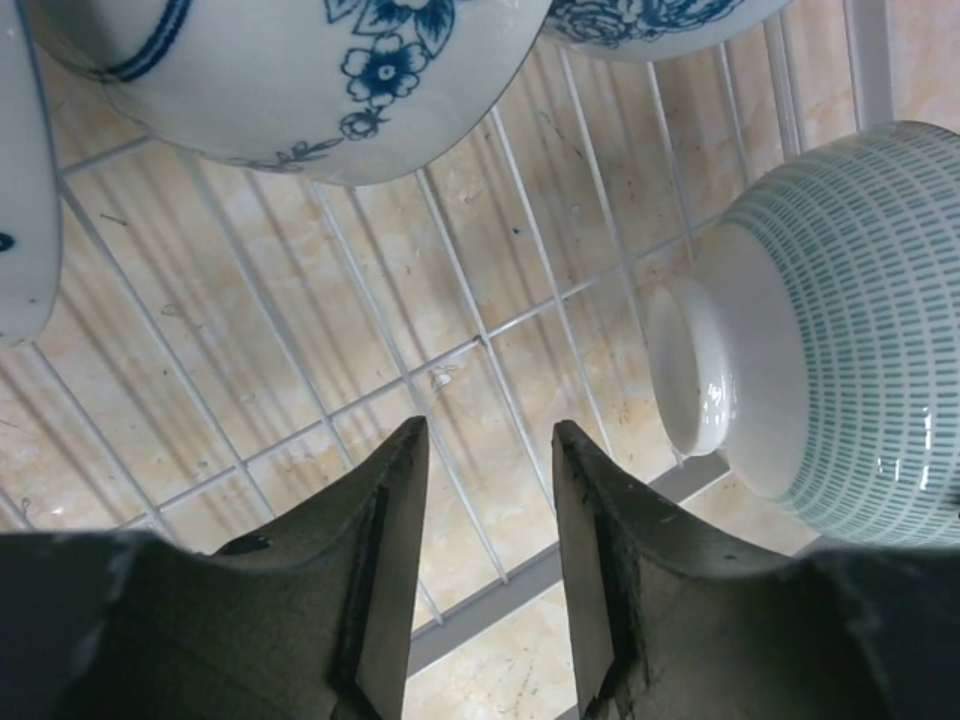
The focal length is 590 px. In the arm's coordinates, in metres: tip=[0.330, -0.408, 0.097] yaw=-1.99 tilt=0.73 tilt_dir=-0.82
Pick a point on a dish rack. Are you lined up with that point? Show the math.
Dish rack: pixel (228, 356)
Where the gripper would land if lowered vertically: (423, 370)
Error right in the image ≈ -0.068 m
Error up in the image ≈ 0.012 m
Image right, in the arm's axes = (cos(yaw), sin(yaw)) = (cos(-1.99), sin(-1.99)) = (-0.407, -0.913)
Image up, in the arm's axes = (-sin(yaw), cos(yaw)) = (0.913, -0.407)
Move = error right × image right + error up × image up = -0.068 × (-0.407, -0.913) + 0.012 × (0.913, -0.407) = (0.039, 0.057) m
Target = tip + move = (0.330, -0.408) + (0.039, 0.057) = (0.369, -0.351) m
Length of the move = √(0.039² + 0.057²) = 0.069 m
Lined up (within 0.02 m)? 0.069 ≥ 0.02, so no
